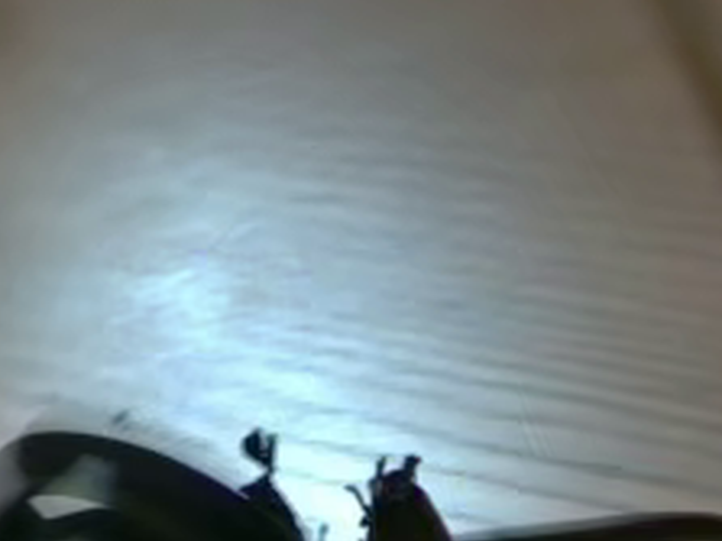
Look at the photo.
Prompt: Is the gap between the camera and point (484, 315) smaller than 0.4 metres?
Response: Yep.

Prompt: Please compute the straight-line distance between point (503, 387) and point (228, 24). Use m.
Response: 0.098 metres.

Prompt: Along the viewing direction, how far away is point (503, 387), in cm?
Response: 23.4 centimetres.

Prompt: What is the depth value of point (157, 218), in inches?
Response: 9.0 inches.

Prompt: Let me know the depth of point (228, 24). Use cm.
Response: 21.3 centimetres.

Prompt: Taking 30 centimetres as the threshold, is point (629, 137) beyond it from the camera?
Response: Nope.

